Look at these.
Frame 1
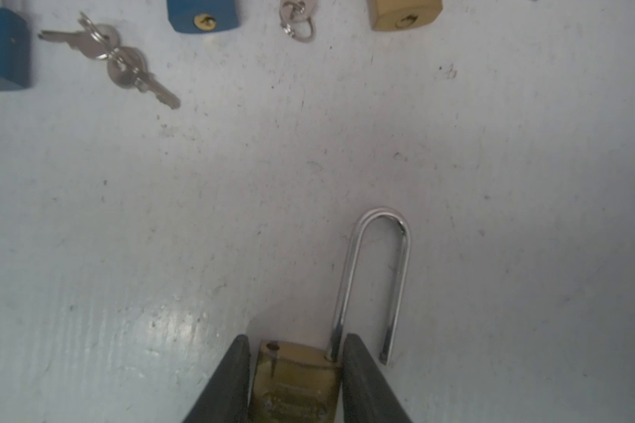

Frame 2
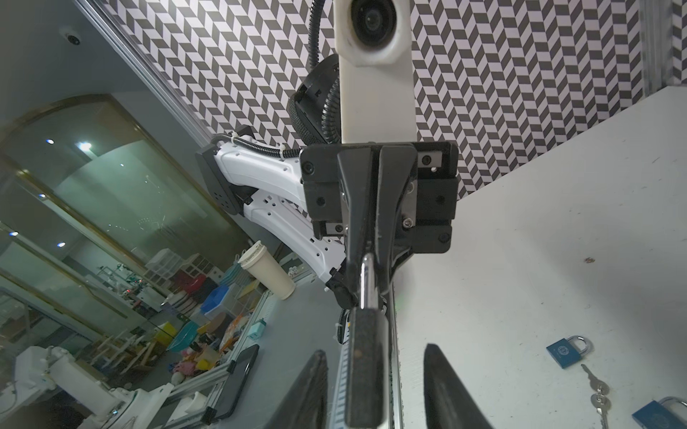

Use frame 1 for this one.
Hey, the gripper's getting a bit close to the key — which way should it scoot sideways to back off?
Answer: right
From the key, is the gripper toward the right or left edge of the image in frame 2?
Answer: left
